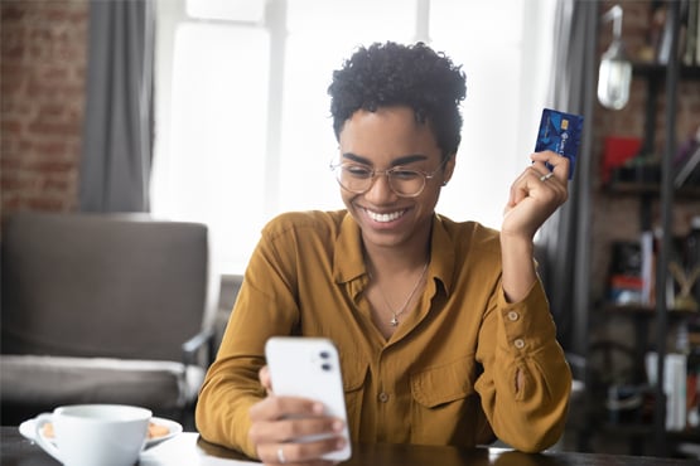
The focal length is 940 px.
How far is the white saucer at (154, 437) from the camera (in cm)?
129.5
